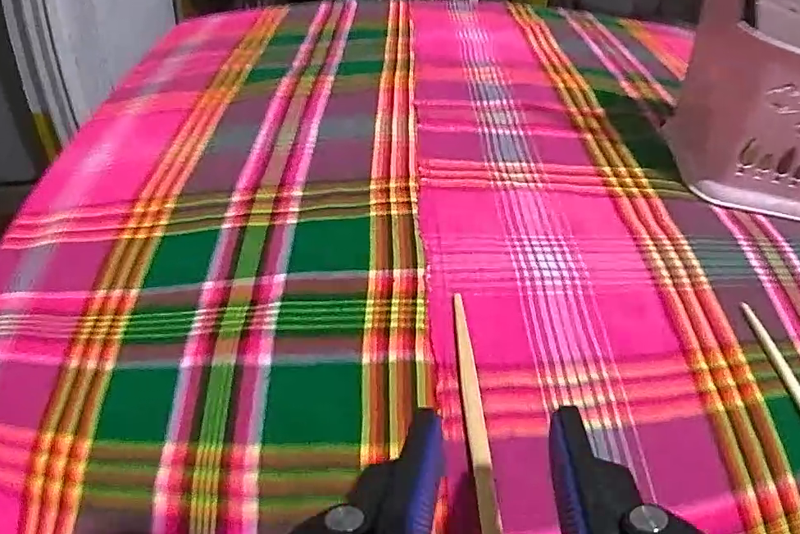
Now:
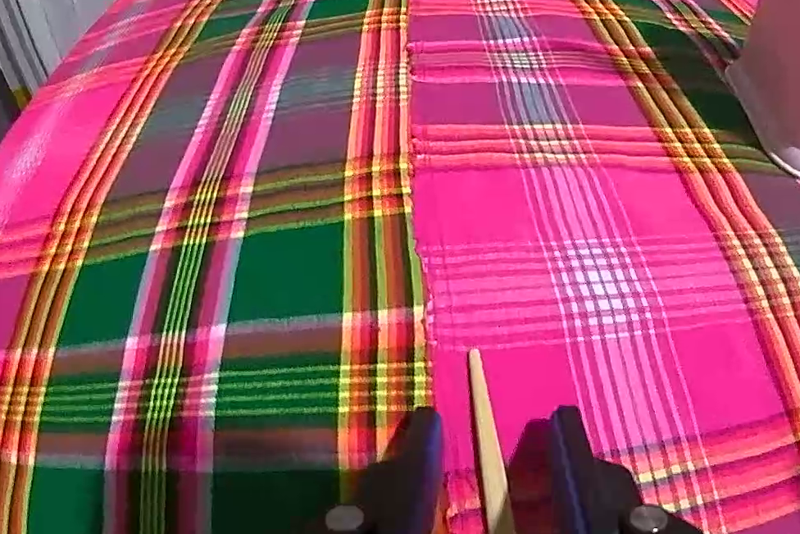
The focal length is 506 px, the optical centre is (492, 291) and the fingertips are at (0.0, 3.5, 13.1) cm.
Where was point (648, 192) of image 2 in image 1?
[587, 209]
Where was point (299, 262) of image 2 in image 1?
[338, 239]
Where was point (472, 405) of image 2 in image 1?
[455, 327]
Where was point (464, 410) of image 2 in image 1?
[449, 329]
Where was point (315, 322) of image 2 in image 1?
[350, 274]
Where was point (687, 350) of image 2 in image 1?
[607, 304]
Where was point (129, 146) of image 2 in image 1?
[195, 157]
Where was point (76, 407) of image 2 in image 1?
[158, 327]
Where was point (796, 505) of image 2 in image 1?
[691, 412]
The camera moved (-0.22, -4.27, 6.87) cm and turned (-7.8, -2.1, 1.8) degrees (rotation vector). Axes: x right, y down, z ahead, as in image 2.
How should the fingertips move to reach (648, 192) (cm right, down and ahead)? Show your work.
Same point in image 1: (587, 209)
Lens distortion: small
Without the rotation = (587, 209) rotated by (7.8, 2.1, -1.8) degrees = (606, 132)
Parallax in y = 132 - 192 = -60 px
Pixels from centre = 132 - 291 = -159 px
Depth = (focal length × move down - pixels from centre × move ahead) / parallax = (506 × (-4.27) - (-159) × 6.87) / (-60) = (-2160.62 - (-1092.33)) / (-60) = -1068.29 / (-60) = 17.8 cm
Right of the camera ≈ 5.8 cm
Down from the camera ≈ -3.7 cm
From the fingertips = (right, down, depth) - fingertips = (5.8, -3.7, 17.8) - (0.0, 3.5, 13.1) = (5.8, -7.2, 4.7) cm
Between the fingers? no
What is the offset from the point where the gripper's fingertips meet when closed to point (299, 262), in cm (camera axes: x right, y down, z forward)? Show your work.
Same point in image 1: (338, 239)
Lens distortion: small
Without the rotation = (338, 239) rotated by (7.8, 2.1, -1.8) degrees = (352, 174)
Parallax in y = 174 - 262 = -88 px
Pixels from centre = 174 - 291 = -117 px
Depth = (focal length × move down - pixels from centre × move ahead) / parallax = (506 × (-4.27) - (-117) × 6.87) / (-88) = (-2160.62 - (-803.79)) / (-88) = -1356.83 / (-88) = 15.4 cm
Right of the camera ≈ -6.3 cm
Down from the camera ≈ -1.0 cm
From the fingertips = (right, down, depth) - fingertips = (-6.3, -1.0, 15.4) - (0.0, 3.5, 13.1) = (-6.3, -4.5, 2.3) cm
Between the fingers? no
